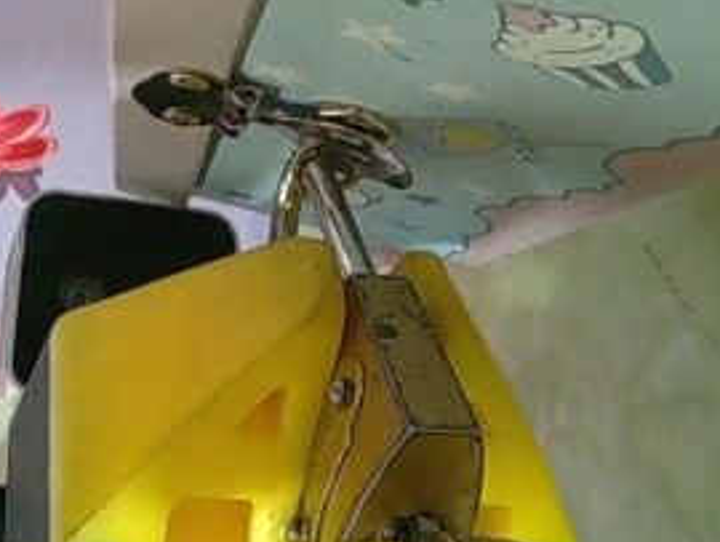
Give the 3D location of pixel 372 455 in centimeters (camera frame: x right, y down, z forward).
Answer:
(0.1, 1.7, 9.7)

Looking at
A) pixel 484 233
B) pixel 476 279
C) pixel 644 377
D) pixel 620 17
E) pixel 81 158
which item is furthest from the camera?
pixel 81 158

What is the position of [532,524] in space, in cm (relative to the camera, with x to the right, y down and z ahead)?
(2.0, 2.9, 12.2)

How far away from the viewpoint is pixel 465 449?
0.094 meters

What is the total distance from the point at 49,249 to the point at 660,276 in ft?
0.390

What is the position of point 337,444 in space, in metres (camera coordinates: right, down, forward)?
(-0.002, 0.017, 0.104)

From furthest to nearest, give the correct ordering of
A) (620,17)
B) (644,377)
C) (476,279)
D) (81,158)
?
1. (81,158)
2. (476,279)
3. (644,377)
4. (620,17)

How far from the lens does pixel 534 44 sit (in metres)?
0.103

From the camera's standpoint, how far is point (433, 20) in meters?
0.101

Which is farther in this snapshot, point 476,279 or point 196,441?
point 476,279

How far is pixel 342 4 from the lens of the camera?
101 mm

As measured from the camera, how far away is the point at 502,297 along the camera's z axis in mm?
300

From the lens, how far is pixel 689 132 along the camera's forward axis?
4.65 inches

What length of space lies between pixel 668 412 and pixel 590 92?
111 millimetres

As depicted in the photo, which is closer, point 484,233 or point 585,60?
point 585,60

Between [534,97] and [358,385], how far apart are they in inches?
1.55

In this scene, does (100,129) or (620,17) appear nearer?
(620,17)

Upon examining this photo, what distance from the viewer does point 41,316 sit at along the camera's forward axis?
0.190 meters

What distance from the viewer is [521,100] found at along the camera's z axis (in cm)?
11.8

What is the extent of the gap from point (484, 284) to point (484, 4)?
0.224 meters

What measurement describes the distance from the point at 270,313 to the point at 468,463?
0.087 ft

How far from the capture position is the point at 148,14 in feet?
0.365

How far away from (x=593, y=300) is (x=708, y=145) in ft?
0.397
